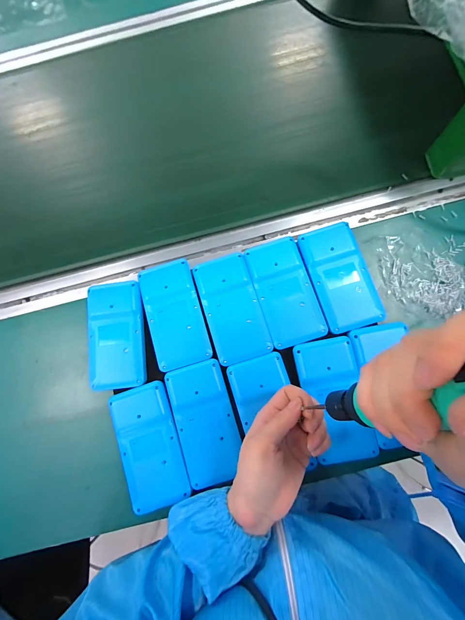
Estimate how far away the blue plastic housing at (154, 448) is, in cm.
33.7
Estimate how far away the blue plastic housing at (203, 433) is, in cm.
33.7
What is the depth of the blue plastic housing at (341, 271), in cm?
36.2
